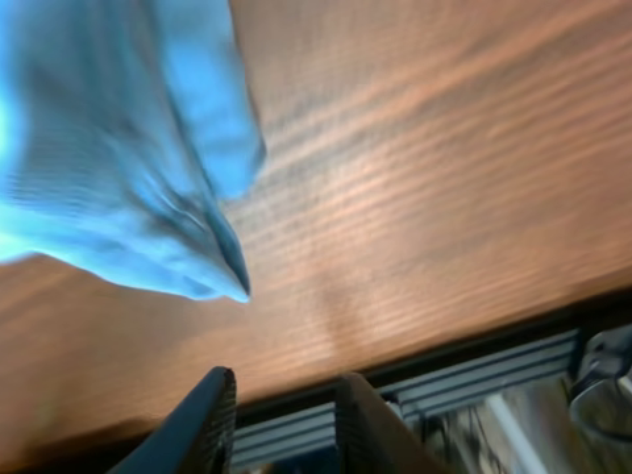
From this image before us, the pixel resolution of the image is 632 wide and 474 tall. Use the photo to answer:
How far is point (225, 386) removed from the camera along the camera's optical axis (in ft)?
0.281

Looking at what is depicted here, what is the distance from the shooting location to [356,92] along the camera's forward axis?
17.7cm

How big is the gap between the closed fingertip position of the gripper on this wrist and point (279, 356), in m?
0.192

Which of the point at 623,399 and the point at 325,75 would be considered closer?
the point at 325,75

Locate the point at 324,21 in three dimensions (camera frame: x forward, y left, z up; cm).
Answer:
(15.7, -0.3, 7.9)

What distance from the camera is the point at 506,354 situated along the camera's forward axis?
0.984ft

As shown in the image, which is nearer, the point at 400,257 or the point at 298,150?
the point at 298,150

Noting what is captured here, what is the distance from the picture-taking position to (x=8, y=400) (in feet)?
0.837

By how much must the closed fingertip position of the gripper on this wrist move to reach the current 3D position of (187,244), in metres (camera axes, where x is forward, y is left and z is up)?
(0.035, 0.033, 0.032)

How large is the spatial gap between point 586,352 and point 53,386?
13.68 inches

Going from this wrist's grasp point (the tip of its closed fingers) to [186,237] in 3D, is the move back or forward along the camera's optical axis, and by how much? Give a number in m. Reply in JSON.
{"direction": "forward", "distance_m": 0.036}

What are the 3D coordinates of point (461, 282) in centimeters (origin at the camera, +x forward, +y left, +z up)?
(26.9, -8.9, -2.8)

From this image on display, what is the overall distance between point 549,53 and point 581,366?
222 mm

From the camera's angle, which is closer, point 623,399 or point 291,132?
point 291,132

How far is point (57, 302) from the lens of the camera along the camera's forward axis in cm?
21.4

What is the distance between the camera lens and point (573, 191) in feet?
0.783

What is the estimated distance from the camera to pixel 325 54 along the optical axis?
0.164m

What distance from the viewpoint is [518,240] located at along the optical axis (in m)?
0.255

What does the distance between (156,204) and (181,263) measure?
0.021 metres

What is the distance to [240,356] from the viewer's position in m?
0.272

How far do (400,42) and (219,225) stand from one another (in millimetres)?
99

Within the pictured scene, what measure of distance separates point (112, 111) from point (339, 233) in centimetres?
13.5

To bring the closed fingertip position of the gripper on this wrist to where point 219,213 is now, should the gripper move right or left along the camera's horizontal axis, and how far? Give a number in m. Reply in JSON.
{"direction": "left", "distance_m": 0.028}

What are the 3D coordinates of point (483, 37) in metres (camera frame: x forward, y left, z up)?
(0.173, -0.066, 0.079)

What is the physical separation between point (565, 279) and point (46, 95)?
0.991ft

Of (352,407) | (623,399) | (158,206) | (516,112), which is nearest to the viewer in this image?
(352,407)

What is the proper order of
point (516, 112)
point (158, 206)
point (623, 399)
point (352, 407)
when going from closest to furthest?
point (352, 407), point (158, 206), point (516, 112), point (623, 399)
